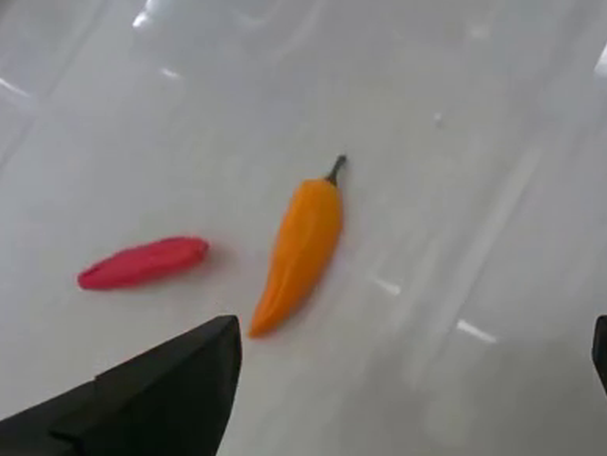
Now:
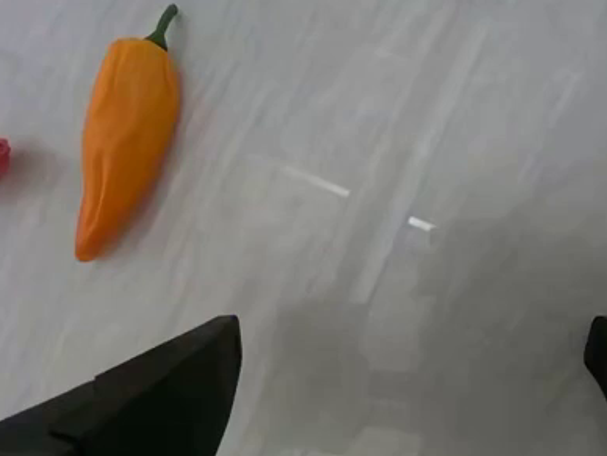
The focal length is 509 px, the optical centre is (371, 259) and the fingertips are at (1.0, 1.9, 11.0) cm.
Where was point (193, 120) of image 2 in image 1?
[348, 241]
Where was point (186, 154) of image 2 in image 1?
[340, 266]
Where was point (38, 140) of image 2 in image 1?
[227, 242]
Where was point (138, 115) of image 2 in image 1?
[312, 235]
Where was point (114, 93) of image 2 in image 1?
[299, 218]
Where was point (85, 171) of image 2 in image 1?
[269, 274]
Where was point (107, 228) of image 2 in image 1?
[276, 316]
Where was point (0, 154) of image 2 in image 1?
[205, 251]
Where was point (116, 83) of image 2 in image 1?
[301, 211]
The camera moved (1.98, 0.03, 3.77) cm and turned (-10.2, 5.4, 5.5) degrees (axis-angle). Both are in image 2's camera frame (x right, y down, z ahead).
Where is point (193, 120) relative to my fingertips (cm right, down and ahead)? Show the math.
In image 1: (348, 241)
Lens distortion: small
With the camera's turn undone = (348, 241) rotated by (10.2, -5.4, -5.5) degrees = (292, 153)
Parallax in x = 292 - 193 = 99 px
Pixels from centre = 292 - 371 = -79 px
Depth = (focal length * move right - pixels from centre * move ahead) / parallax = (509 * 1.98 - (-79) * 3.77) / 99 = (1007.82 - (-297.83)) / 99 = 1305.65 / 99 = 13.2 cm
Right of the camera = (x - centre x) * depth / focal length = (193 - 371) * 13.2 / 509 = -4.6 cm
Down from the camera = (y - centre y) * depth / focal length = (120 - 259) * 13.2 / 509 = -3.6 cm
From the fingertips = (right, down, depth) - fingertips = (-4.6, -3.6, 13.2) - (1.0, 1.9, 11.0) = (-5.6, -5.5, 2.2) cm
Between the fingers? no
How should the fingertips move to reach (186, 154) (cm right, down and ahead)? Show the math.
In image 1: (340, 266)
Lens distortion: small
With the camera's turn undone = (340, 266) rotated by (10.2, -5.4, -5.5) degrees = (287, 180)
Parallax in x = 287 - 186 = 101 px
Pixels from centre = 287 - 371 = -84 px
Depth = (focal length * move right - pixels from centre * move ahead) / parallax = (509 * 1.98 - (-84) * 3.77) / 101 = (1007.82 - (-316.68)) / 101 = 1324.5 / 101 = 13.1 cm
Right of the camera = (x - centre x) * depth / focal length = (186 - 371) * 13.1 / 509 = -4.8 cm
Down from the camera = (y - centre y) * depth / focal length = (154 - 259) * 13.1 / 509 = -2.7 cm
From the fingertips = (right, down, depth) - fingertips = (-4.8, -2.7, 13.1) - (1.0, 1.9, 11.0) = (-5.8, -4.6, 2.1) cm
Between the fingers? no
